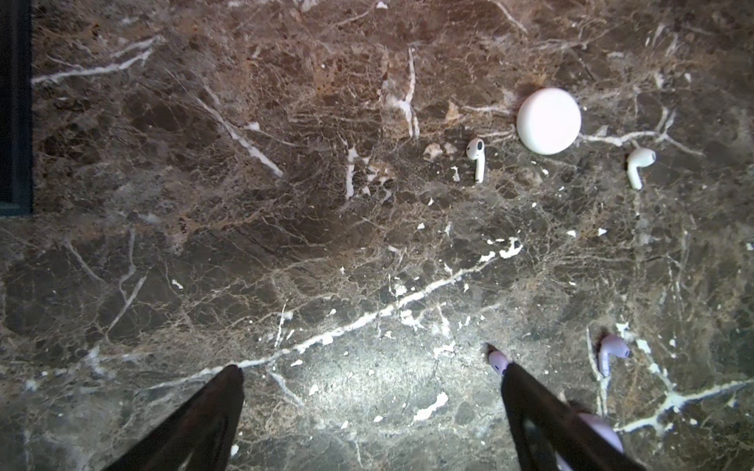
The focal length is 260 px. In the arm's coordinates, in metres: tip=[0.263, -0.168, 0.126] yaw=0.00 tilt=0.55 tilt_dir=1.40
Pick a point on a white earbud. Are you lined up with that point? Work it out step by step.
White earbud: pixel (476, 157)
Spot straight below the gripper: (351, 308)
Gap right in the image ≈ 0.100 m
Gap up in the image ≈ 0.113 m
Image right, in the arm's axes = (cos(yaw), sin(yaw)) = (cos(0.00), sin(0.00)) = (1.000, 0.000)
Image up, in the arm's axes = (-sin(yaw), cos(yaw)) = (0.000, 1.000)
Move = gap right × image right + gap up × image up = 0.100 × (1.000, 0.000) + 0.113 × (0.000, 1.000) = (0.100, 0.113) m
Goal = tip + move = (0.263, -0.168) + (0.100, 0.113) = (0.363, -0.055) m
Distance to move = √(0.100² + 0.113²) = 0.151 m
Lined up (within 0.02 m)? 0.151 ≥ 0.02, so no
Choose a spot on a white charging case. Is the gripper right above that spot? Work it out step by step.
White charging case: pixel (548, 120)
Spot straight below the gripper: (351, 308)
Gap right in the image ≈ 0.156 m
Gap up in the image ≈ 0.140 m
Image right, in the arm's axes = (cos(yaw), sin(yaw)) = (cos(0.00), sin(0.00)) = (1.000, 0.000)
Image up, in the arm's axes = (-sin(yaw), cos(yaw)) = (0.000, 1.000)
Move = gap right × image right + gap up × image up = 0.156 × (1.000, 0.000) + 0.140 × (0.000, 1.000) = (0.156, 0.140) m
Goal = tip + move = (0.263, -0.168) + (0.156, 0.140) = (0.419, -0.028) m
Distance to move = √(0.156² + 0.140²) = 0.210 m
Lined up (within 0.02 m)? 0.210 ≥ 0.02, so no
